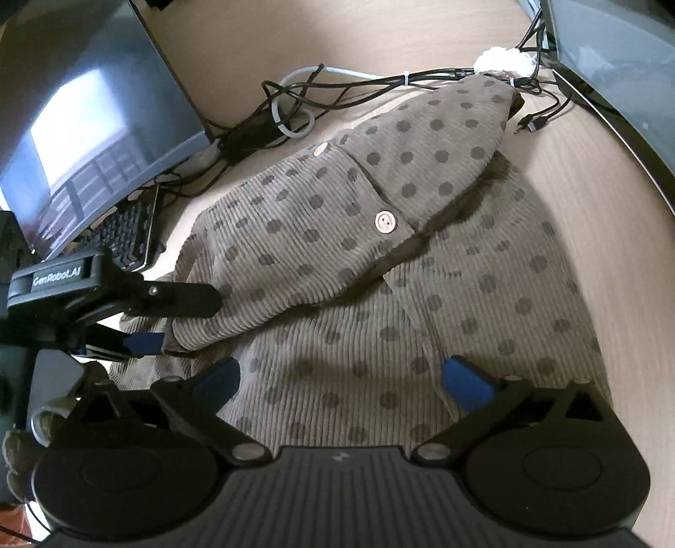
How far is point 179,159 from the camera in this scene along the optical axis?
284 millimetres

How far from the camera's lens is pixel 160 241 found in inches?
15.71

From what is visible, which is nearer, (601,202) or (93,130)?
(601,202)

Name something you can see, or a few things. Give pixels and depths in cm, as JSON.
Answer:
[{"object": "keyboard", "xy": [122, 236], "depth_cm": 38.5}]

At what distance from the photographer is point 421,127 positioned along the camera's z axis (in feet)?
0.64

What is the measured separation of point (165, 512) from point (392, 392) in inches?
5.09

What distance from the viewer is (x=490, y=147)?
17.4cm

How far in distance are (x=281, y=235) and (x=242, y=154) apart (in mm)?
293

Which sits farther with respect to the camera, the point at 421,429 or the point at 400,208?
the point at 400,208

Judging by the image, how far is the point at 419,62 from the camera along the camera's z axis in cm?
33.4

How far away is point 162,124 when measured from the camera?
25.0cm

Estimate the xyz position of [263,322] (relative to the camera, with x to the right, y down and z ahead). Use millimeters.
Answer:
(-50, 22, 196)

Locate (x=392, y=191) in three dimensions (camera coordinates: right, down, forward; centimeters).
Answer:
(3.3, -6.4, 19.9)

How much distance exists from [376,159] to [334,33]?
0.903ft

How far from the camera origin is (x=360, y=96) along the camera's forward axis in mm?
384

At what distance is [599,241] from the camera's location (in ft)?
0.51

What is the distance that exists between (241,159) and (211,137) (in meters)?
0.17

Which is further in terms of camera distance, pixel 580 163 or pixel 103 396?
pixel 580 163
